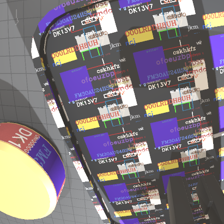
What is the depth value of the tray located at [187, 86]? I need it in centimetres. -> 13.2 centimetres
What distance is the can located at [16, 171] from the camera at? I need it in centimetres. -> 13.5 centimetres
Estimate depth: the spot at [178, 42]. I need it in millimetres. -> 121 millimetres
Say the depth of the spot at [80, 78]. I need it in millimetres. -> 137 millimetres
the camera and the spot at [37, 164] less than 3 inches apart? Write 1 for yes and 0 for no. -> 0
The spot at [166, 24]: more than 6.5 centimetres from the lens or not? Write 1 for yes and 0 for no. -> 1
